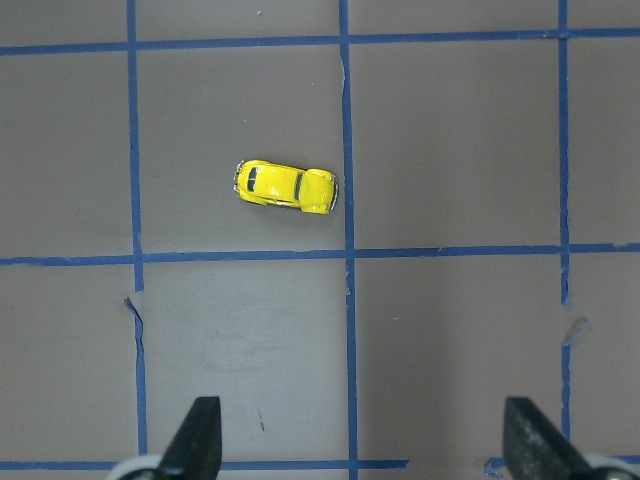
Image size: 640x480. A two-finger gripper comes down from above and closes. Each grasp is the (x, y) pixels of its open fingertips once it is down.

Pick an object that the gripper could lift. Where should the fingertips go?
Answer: [[281, 216], [290, 159]]

